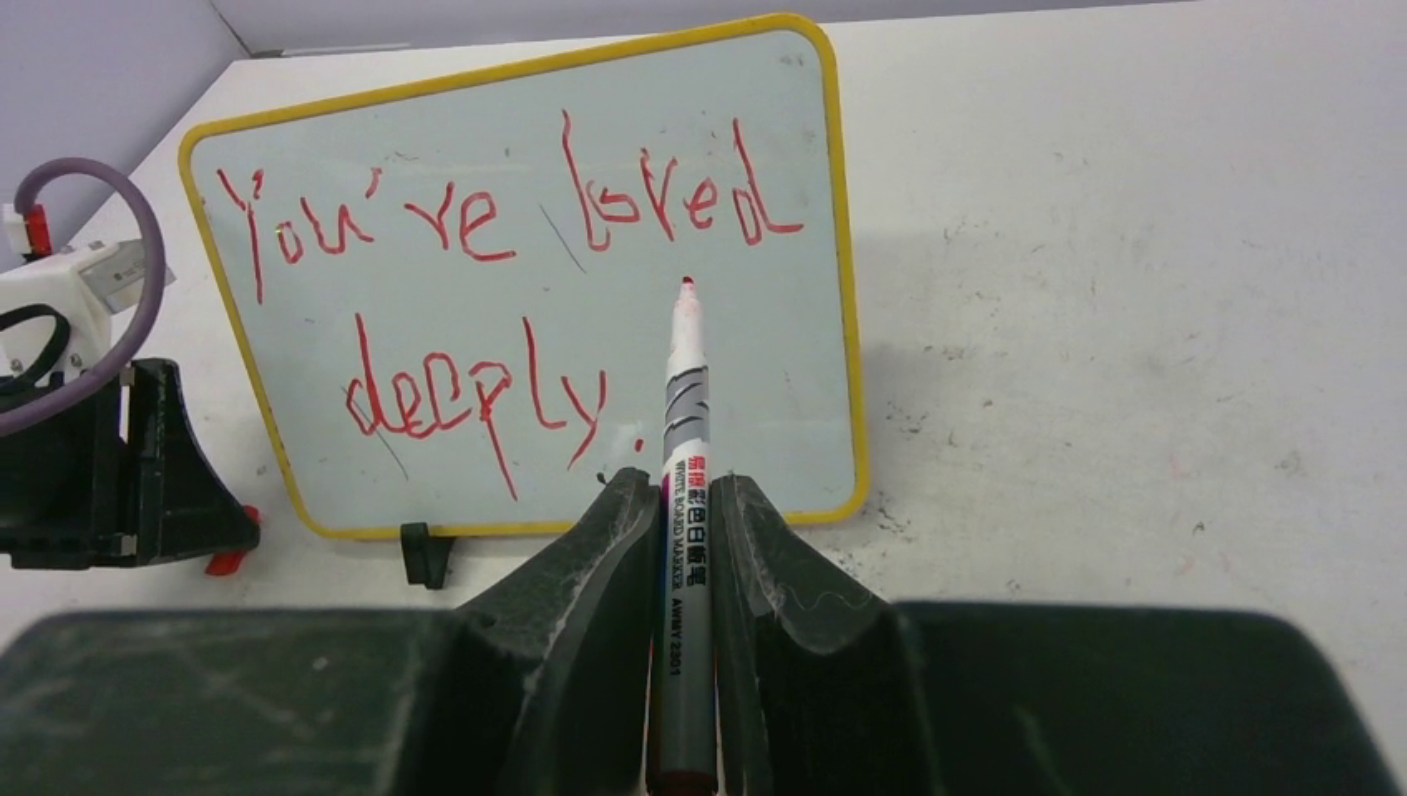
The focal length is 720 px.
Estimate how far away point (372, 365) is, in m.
0.345
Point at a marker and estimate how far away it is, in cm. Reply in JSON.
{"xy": [686, 695], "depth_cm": 10.4}
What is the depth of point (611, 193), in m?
0.299
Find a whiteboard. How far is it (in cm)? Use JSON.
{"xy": [462, 223], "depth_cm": 31.5}
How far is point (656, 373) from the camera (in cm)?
32.1
